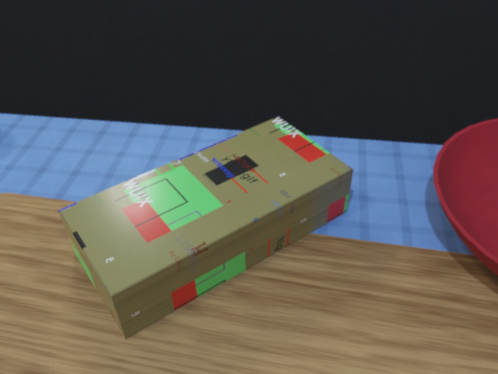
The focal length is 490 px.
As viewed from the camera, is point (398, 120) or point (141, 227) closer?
point (141, 227)

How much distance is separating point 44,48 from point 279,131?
1.350 feet

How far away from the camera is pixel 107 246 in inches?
11.43

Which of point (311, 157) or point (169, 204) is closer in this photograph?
point (169, 204)

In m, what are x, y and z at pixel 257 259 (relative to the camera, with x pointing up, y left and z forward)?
(-0.049, -0.006, 0.330)

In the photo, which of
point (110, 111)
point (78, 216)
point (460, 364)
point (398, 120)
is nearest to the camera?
point (460, 364)

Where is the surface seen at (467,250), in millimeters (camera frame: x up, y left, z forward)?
(-44, -152, 339)

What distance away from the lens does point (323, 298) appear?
311 mm

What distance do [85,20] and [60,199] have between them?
1.006ft

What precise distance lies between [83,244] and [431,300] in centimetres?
21.9

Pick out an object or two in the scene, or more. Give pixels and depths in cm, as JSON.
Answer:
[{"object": "box", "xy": [203, 220], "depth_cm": 30.5}]

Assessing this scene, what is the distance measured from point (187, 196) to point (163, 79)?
355 millimetres

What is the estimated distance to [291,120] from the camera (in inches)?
25.50

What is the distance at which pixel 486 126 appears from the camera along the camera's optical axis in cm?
37.2

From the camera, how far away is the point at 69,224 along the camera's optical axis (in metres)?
0.305

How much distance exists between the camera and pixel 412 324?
295 millimetres

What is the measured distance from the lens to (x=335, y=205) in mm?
354

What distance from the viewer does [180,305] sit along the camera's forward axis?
30.6 centimetres
